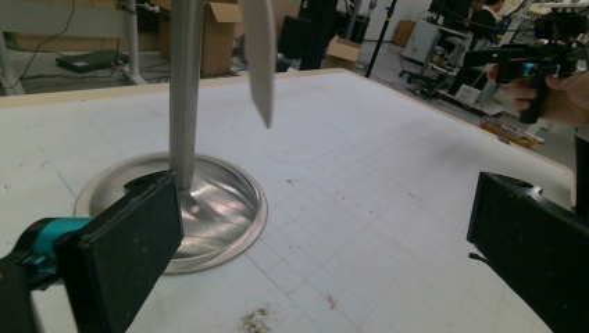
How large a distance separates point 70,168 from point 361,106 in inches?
18.69

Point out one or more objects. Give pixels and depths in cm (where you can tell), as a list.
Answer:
- spatula (260, 56)
- pole (184, 90): 20.0 cm

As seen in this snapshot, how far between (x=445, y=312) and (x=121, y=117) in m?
0.377

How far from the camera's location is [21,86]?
1.441m

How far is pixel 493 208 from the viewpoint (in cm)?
7.1

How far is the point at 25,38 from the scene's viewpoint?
5.350 ft

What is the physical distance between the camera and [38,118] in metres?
0.310

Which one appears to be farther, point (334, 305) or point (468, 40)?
point (468, 40)

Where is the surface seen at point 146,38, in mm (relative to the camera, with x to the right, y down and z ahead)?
(-1046, -908, 2129)

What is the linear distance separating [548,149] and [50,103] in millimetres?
3453

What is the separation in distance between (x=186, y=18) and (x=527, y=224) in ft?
0.621

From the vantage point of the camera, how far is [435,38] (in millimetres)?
3475

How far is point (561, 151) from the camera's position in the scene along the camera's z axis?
105.39 inches

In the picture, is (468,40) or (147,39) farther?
(468,40)

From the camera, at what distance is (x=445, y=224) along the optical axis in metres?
0.320

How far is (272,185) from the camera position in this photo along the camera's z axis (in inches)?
12.07

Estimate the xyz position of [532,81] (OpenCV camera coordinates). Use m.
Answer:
(0.323, -0.114, 0.402)

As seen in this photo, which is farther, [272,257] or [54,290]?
[272,257]
